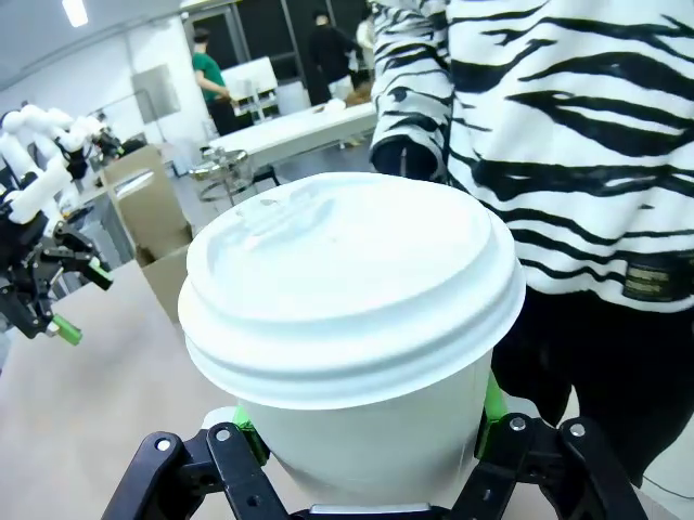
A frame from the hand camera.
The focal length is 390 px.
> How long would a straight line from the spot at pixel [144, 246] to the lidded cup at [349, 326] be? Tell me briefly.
That's roughly 22.1 inches.
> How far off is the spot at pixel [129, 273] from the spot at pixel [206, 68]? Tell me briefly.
That's roughly 147.2 inches.
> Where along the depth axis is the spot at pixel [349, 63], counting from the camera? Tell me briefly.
Somewhere near 157.8 inches.
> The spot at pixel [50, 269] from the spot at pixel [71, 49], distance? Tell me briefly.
I'd say 242.9 inches.
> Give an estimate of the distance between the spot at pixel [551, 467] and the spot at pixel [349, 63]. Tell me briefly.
About 179.6 inches.
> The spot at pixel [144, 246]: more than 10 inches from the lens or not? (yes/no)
Yes
